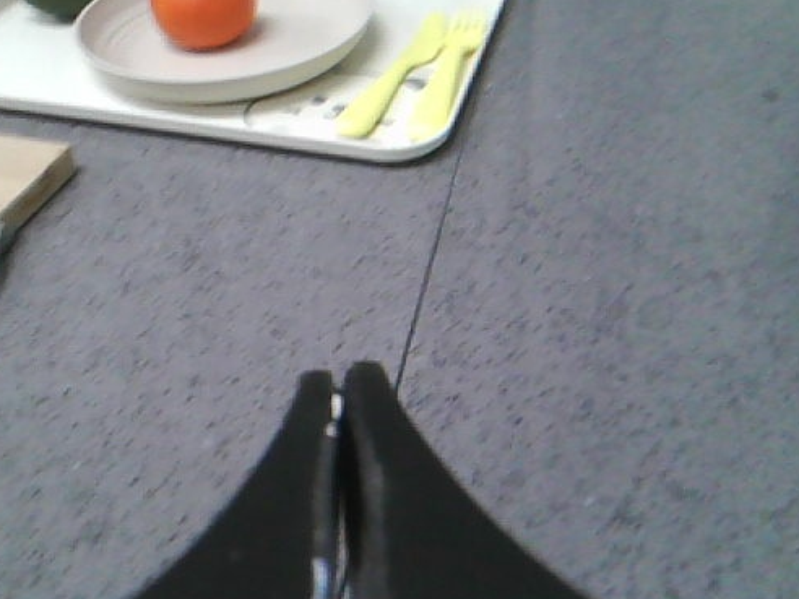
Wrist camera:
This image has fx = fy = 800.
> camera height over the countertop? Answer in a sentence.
It's 9.7 in up.
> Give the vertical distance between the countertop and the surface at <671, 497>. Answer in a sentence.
It's 0.0 in up.
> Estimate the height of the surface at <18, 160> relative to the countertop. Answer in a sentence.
It's 0.6 in up.
